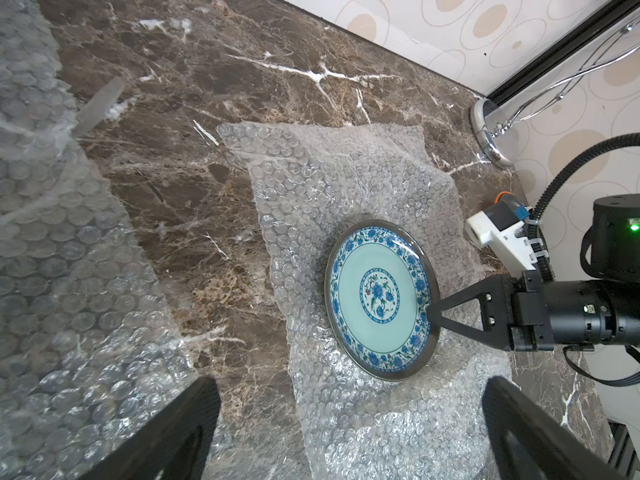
Q1. Sideways distance, fingertips to the blue-patterned plate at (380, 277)?
A) right 0.034 m
B) left 0.034 m
A1. A) right 0.034 m

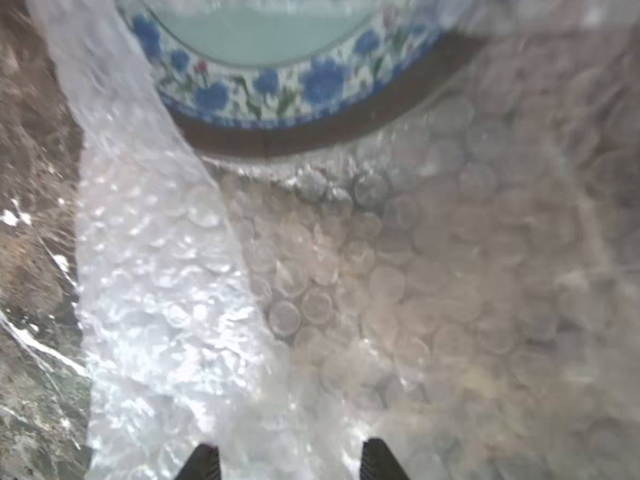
Q2. Sideways distance, fingertips to the bubble wrap sheet at (512, 285)?
A) right 0.062 m
B) left 0.062 m
A2. A) right 0.062 m

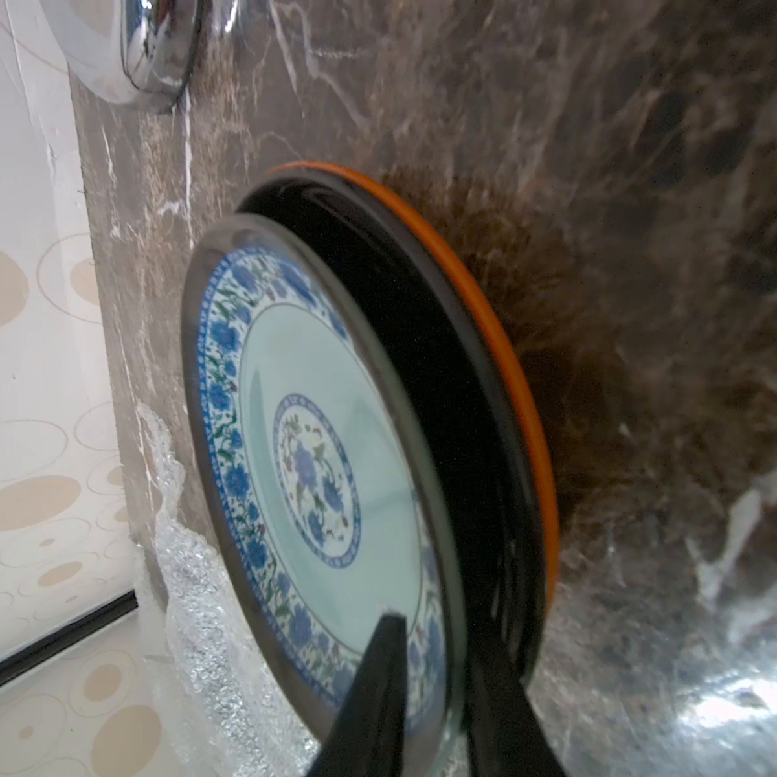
Q3. Sideways distance, fingertips to the blue-patterned plate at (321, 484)?
A) left 0.036 m
B) right 0.036 m
A3. A) left 0.036 m

